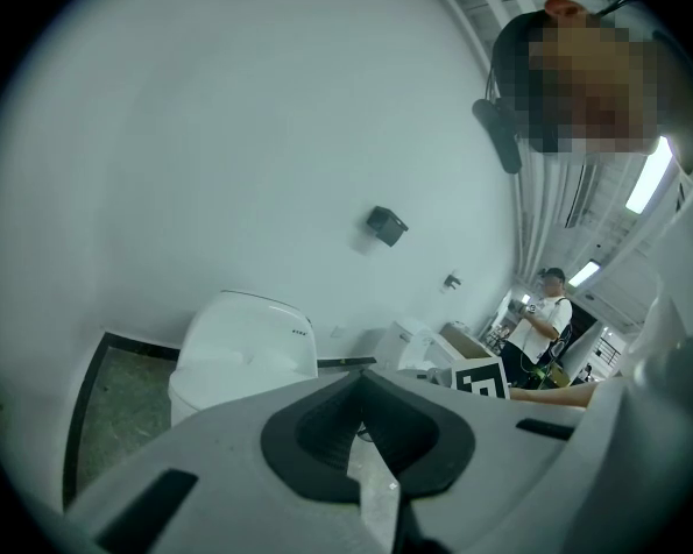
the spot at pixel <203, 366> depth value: 358 millimetres
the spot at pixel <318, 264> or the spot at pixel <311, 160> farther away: the spot at pixel <318, 264>
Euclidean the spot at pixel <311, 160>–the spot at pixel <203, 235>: 474 millimetres
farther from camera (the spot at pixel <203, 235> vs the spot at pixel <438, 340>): the spot at pixel <438, 340>
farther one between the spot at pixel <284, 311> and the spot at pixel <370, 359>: the spot at pixel <370, 359>
